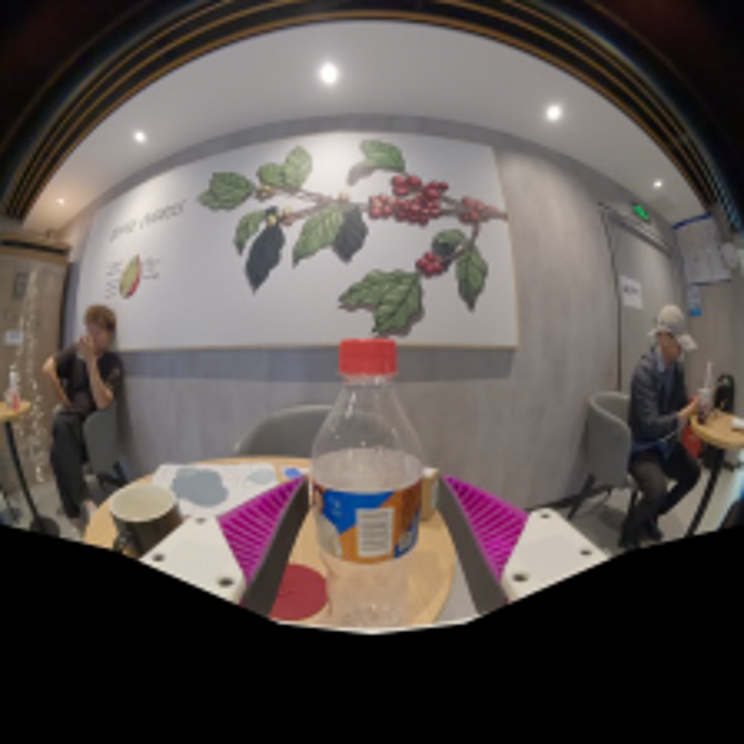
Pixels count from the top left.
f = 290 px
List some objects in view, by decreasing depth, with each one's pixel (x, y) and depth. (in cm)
- coffee plant wall picture: [310, 240]; 122.7 cm
- gray chair: [293, 430]; 113.6 cm
- gray chair: [606, 430]; 106.6 cm
- white paper sheet: [200, 489]; 41.0 cm
- red round coaster: [300, 592]; 21.9 cm

